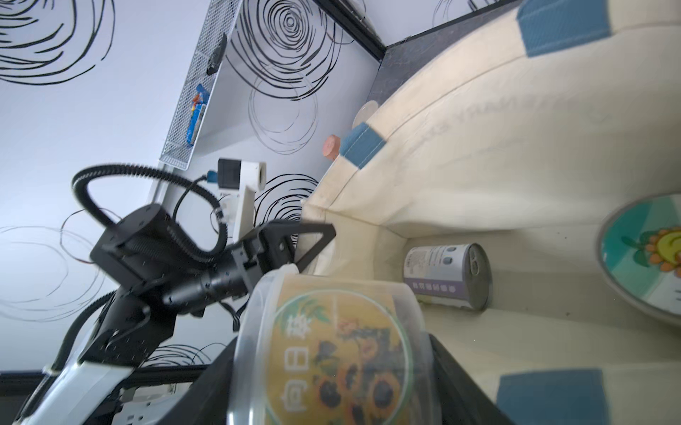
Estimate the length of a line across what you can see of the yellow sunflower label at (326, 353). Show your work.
Actual size ~ 4.1 cm
Endpoints: (269, 353), (410, 355)
Size in pixels = sqrt((410 - 269)**2 + (355 - 353)**2) = 141 px
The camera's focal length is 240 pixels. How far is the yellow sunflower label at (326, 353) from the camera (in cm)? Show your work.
Distance from the camera = focal length * actual size / size in pixels = 240 * 4.1 / 141 = 7.0 cm
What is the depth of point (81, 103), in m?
0.448
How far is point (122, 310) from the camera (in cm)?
25.0
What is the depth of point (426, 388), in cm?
6.8
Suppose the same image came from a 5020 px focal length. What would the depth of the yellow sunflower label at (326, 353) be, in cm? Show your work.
Distance from the camera = focal length * actual size / size in pixels = 5020 * 4.1 / 141 = 146.0 cm
